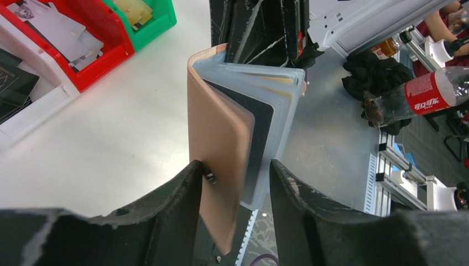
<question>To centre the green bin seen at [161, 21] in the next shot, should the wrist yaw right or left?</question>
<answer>left</answer>
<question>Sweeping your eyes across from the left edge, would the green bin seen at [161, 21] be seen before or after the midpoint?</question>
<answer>before</answer>
